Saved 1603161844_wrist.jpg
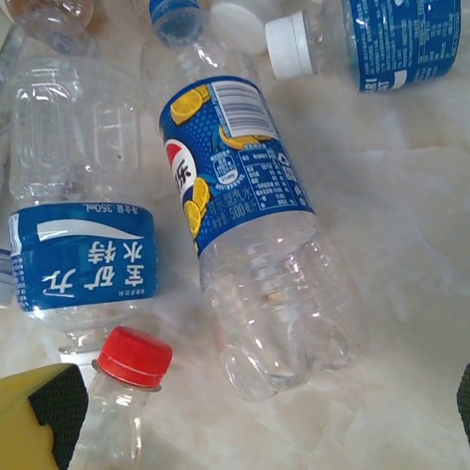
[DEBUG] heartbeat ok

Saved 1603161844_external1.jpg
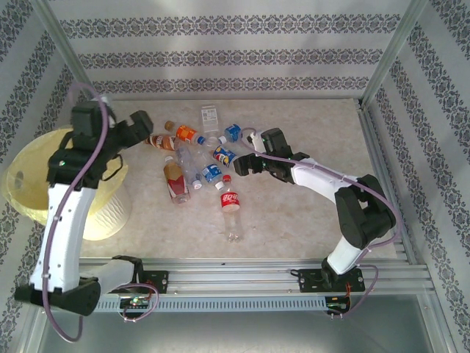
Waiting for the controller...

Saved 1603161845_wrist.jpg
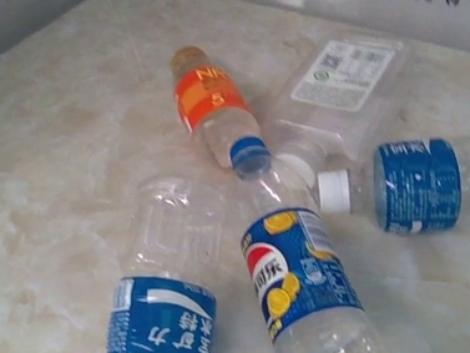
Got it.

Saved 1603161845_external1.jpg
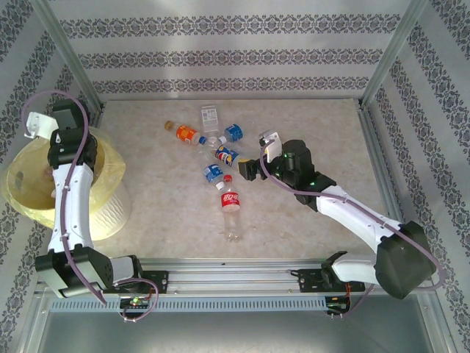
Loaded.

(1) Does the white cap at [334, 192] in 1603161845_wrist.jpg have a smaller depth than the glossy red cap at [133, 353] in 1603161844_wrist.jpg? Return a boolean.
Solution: false
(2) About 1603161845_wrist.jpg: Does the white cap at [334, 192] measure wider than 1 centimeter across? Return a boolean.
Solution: true
